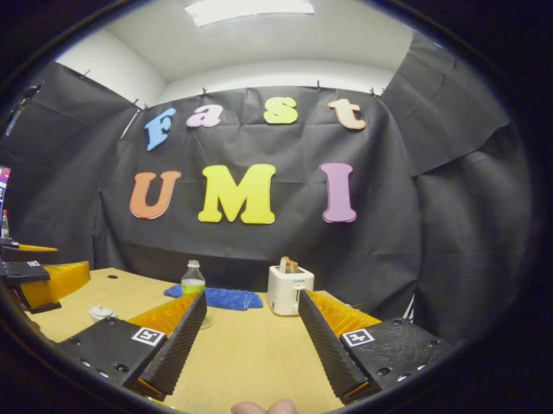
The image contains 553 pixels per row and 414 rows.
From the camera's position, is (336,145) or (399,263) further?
(336,145)

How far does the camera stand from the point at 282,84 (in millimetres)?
1057

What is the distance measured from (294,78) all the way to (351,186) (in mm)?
1622

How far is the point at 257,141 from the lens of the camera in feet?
2.80

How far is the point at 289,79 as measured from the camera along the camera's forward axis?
148.6cm

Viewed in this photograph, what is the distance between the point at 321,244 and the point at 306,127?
65.7 cm

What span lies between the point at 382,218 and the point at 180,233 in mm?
871

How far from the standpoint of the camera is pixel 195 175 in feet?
2.63

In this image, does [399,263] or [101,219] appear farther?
[101,219]

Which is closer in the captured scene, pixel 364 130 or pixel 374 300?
pixel 374 300

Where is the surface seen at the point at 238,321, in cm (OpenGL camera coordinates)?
(-9.5, -35.7, -40.7)

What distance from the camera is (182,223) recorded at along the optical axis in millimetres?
728

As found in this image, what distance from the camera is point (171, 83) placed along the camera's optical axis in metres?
1.72

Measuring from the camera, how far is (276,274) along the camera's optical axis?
0.51 meters

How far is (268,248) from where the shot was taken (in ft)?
2.28

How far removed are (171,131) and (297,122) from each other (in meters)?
0.75

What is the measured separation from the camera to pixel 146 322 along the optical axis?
0.217 feet

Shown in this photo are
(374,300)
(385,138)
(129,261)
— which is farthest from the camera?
(385,138)

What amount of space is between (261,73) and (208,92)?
0.97 metres

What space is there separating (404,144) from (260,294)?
1085mm

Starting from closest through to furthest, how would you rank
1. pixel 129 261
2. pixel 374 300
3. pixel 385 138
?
pixel 374 300
pixel 129 261
pixel 385 138

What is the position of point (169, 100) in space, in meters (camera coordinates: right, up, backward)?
(-0.814, 0.978, -1.041)

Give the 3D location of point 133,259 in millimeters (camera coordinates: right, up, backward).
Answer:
(-711, -298, -683)
